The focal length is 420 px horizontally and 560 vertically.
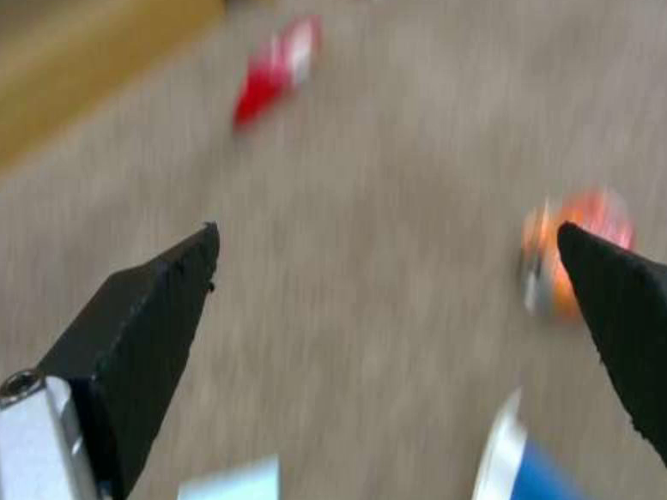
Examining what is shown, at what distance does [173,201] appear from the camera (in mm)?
601

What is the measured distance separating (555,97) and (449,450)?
440 millimetres

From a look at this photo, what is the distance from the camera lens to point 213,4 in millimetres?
898

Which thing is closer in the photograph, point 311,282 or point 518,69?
point 311,282

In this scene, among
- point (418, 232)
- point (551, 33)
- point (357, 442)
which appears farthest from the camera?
point (551, 33)

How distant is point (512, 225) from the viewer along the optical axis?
1.589 feet

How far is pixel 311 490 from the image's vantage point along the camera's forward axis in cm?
37.2

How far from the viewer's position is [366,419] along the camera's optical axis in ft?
1.299

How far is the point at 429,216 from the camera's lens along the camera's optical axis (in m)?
0.512

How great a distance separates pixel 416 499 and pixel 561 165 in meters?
0.372

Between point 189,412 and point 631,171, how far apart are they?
22.02 inches

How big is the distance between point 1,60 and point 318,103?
1.698 feet

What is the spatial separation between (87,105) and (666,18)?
1.014 m

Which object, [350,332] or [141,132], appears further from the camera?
[141,132]

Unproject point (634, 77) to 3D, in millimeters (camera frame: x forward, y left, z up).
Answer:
(588, -450, 193)

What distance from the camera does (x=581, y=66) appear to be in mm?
622

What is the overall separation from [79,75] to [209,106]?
0.803 feet

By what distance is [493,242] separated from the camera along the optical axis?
0.477m

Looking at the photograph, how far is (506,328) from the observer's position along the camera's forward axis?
16.49 inches

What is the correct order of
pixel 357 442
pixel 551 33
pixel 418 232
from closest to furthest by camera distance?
pixel 357 442
pixel 418 232
pixel 551 33

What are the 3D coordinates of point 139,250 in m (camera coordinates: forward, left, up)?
(0.562, 0.254, 0.000)

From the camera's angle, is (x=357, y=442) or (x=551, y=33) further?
(x=551, y=33)

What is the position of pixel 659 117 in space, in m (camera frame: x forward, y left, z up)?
(0.539, -0.448, 0.137)
